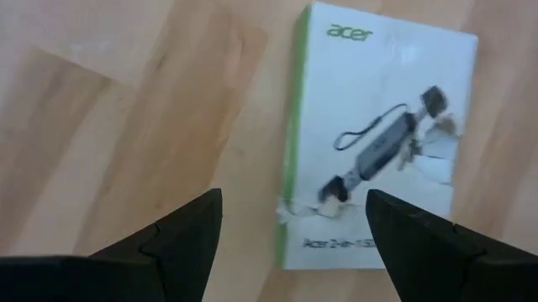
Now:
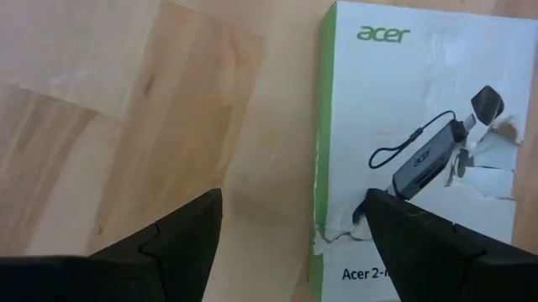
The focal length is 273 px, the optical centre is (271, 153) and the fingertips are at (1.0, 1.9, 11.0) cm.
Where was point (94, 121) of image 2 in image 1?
[109, 88]
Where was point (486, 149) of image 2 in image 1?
[432, 141]
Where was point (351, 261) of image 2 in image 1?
[313, 232]
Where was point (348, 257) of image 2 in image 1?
[310, 228]
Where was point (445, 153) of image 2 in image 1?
[399, 142]
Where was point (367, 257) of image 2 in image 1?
[328, 230]
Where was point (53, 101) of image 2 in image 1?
[74, 67]
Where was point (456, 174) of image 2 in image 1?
[408, 160]
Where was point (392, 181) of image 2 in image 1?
[356, 163]
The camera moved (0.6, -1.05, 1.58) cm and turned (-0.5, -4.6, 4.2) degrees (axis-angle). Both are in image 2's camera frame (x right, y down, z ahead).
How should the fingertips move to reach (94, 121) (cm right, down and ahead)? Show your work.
Match in image 1: (109, 88)
Lens distortion: small
With the camera's turn undone = (109, 88) rotated by (0.5, 4.6, -4.2) degrees = (133, 99)
Disparity in x = 133 - 94 = 39 px
Pixels from centre = 133 - 271 = -138 px
Depth = (focal length × move right - pixels from centre × move ahead) / disparity = (273 × 0.6 - (-138) × 1.58) / 39 = (163.8 - (-218.04)) / 39 = 381.84 / 39 = 9.8 cm
Right of the camera = (x - centre x) × depth / focal length = (94 - 271) × 9.8 / 273 = -6.4 cm
Down from the camera = (y - centre y) × depth / focal length = (121 - 153) × 9.8 / 273 = -1.1 cm
From the fingertips = (right, down, depth) - fingertips = (-6.4, -1.1, 9.8) - (1.0, 1.9, 11.0) = (-7.4, -3.0, -1.2) cm
Would the fingertips close on that exact spot? no
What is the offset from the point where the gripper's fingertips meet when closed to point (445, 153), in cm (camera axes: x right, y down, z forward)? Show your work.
Match in image 1: (399, 142)
Lens distortion: small
With the camera's turn undone = (399, 142) rotated by (0.5, 4.6, -4.2) degrees = (426, 129)
Disparity in y = 129 - 153 = -24 px
Pixels from centre = 129 - 153 = -24 px
Depth = (focal length × move down - pixels from centre × move ahead) / disparity = (273 × (-1.05) - (-24) × 1.58) / (-24) = (-286.65 - (-37.92)) / (-24) = -248.73 / (-24) = 10.4 cm
Right of the camera = (x - centre x) × depth / focal length = (445 - 271) × 10.4 / 273 = 6.6 cm
Down from the camera = (y - centre y) × depth / focal length = (153 - 153) × 10.4 / 273 = 0.0 cm
From the fingertips = (right, down, depth) - fingertips = (6.6, 0.0, 10.4) - (1.0, 1.9, 11.0) = (5.6, -1.9, -0.6) cm
Would the fingertips close on that exact spot? no
